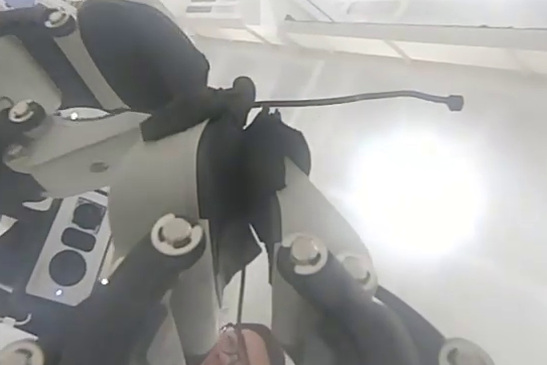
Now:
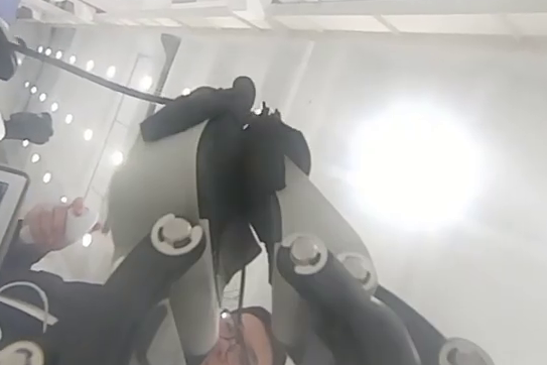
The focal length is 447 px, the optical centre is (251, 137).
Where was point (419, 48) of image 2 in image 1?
[429, 76]
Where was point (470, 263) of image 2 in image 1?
[466, 296]
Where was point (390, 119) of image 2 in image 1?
[395, 144]
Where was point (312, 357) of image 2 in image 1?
on the gripper
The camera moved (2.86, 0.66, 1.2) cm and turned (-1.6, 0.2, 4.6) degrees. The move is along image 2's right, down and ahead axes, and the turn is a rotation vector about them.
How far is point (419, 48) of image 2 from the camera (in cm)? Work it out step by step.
Match in image 1: (429, 76)
Lens distortion: small
With the camera's turn undone = (429, 76) rotated by (1.6, -0.2, -4.6) degrees = (422, 49)
Shift in x = 422 - 419 = 3 px, too small to triangulate
Depth by eye ≈ 500.5 cm
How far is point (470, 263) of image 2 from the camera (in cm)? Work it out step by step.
Match in image 1: (466, 296)
Lens distortion: small
With the camera's turn undone = (466, 296) rotated by (1.6, -0.2, -4.6) degrees = (474, 264)
Shift in x = 474 - 470 = 4 px, too small to triangulate
Depth by eye ≈ 410.4 cm
